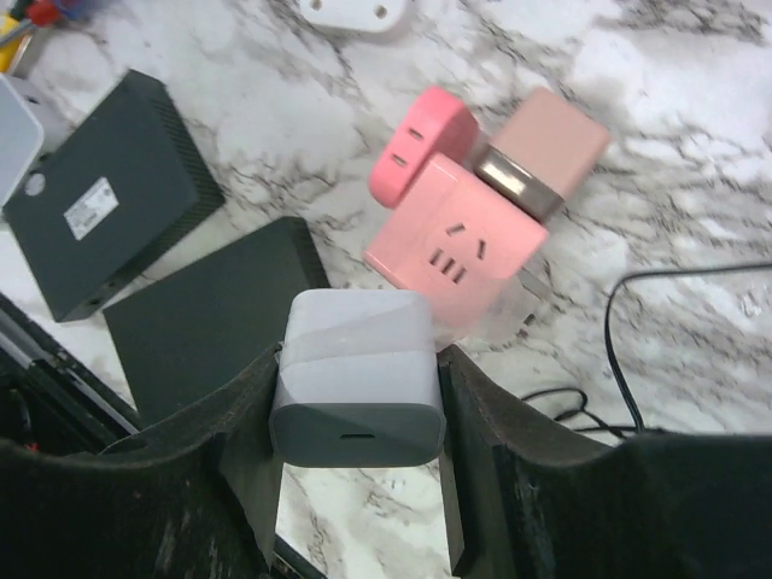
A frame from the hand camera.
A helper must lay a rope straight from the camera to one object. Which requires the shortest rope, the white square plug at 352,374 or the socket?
the white square plug
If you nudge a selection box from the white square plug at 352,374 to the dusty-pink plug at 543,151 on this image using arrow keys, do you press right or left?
right
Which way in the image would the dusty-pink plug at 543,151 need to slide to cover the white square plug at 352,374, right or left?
left
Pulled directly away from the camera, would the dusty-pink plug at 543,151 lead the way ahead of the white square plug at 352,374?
yes
